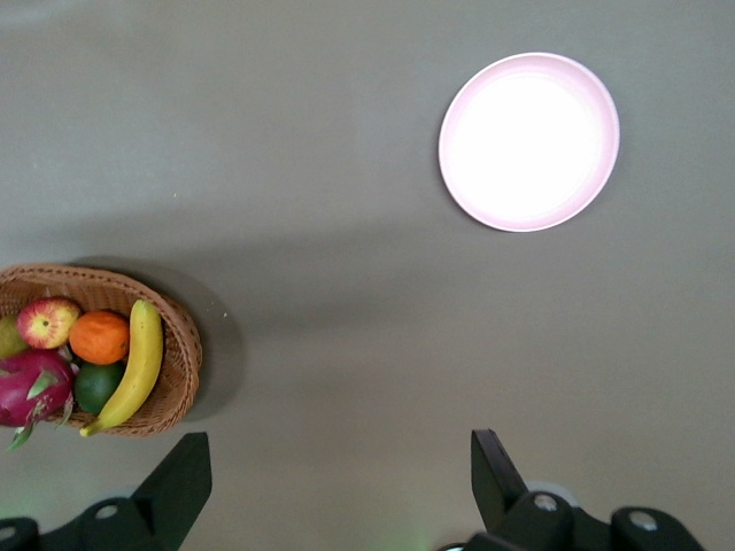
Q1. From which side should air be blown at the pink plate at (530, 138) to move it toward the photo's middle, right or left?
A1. right

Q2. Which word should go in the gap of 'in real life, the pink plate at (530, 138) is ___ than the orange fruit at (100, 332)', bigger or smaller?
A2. bigger

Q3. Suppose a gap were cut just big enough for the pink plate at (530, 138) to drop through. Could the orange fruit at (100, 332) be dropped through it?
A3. yes

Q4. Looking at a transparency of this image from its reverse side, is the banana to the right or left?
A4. right

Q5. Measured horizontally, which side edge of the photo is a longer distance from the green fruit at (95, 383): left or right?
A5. right

